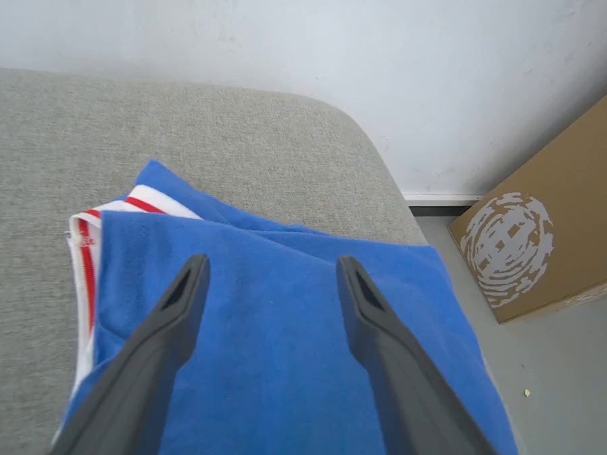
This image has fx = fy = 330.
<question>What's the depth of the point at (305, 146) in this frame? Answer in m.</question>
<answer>about 0.289 metres</answer>
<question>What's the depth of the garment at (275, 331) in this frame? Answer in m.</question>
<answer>about 0.152 metres</answer>
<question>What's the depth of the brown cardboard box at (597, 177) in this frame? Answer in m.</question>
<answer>about 0.529 metres</answer>
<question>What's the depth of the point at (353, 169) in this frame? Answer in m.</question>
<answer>about 0.295 metres</answer>
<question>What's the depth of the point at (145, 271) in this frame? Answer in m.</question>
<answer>about 0.141 metres</answer>
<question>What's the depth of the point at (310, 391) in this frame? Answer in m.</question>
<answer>about 0.144 metres</answer>
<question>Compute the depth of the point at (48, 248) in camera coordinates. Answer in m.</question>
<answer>about 0.158 metres</answer>
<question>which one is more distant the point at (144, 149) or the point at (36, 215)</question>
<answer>the point at (144, 149)</answer>
